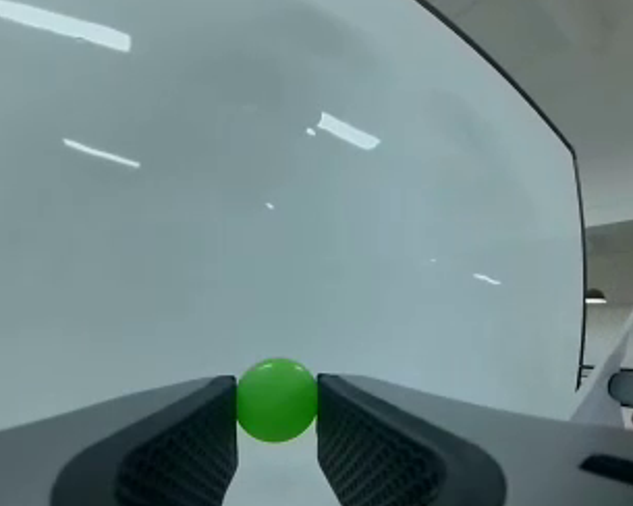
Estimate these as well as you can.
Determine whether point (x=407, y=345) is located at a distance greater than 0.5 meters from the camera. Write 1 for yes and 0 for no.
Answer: 0
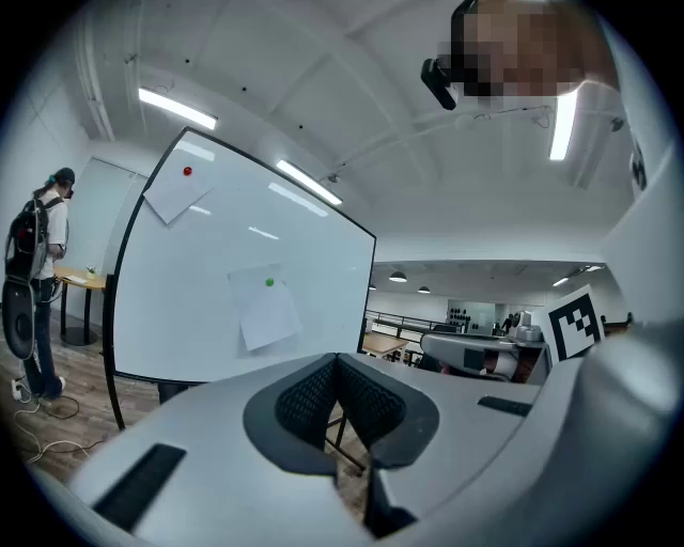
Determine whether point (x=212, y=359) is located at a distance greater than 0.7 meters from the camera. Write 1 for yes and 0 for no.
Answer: 0
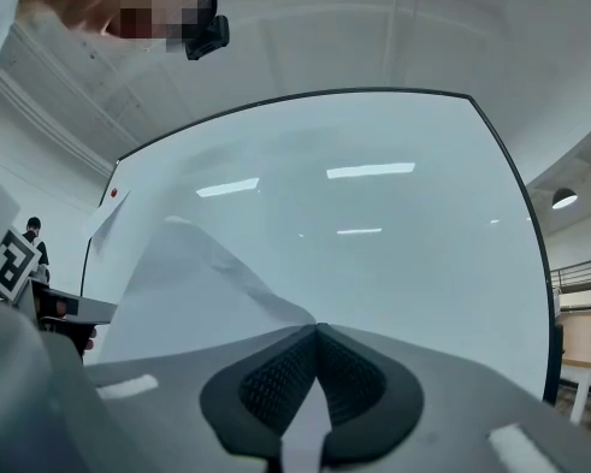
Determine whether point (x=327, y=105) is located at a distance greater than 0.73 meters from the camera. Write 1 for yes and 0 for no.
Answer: 0
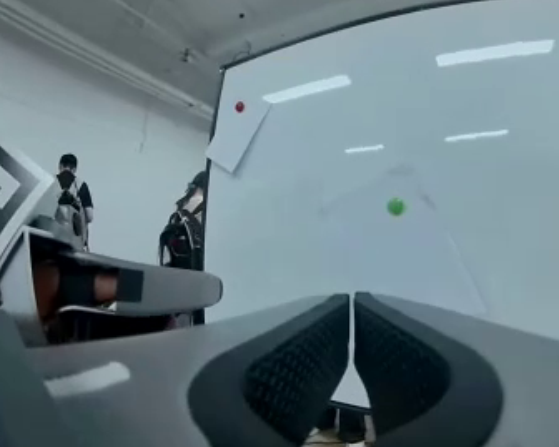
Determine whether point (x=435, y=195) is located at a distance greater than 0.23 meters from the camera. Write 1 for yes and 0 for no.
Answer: 1
